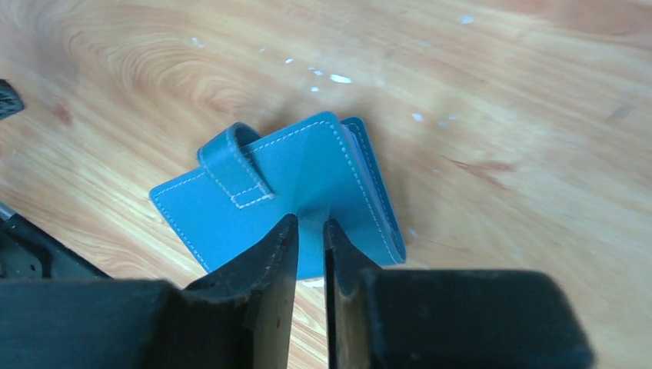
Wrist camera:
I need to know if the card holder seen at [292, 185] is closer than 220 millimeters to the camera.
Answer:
yes
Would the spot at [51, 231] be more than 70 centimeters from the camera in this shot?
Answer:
no
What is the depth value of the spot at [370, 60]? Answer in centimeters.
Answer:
14.1 centimeters
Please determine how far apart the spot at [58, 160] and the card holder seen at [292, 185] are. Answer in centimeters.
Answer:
20.2 centimeters
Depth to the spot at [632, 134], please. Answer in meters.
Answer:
0.118 meters
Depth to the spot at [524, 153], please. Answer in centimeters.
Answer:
13.1 centimeters
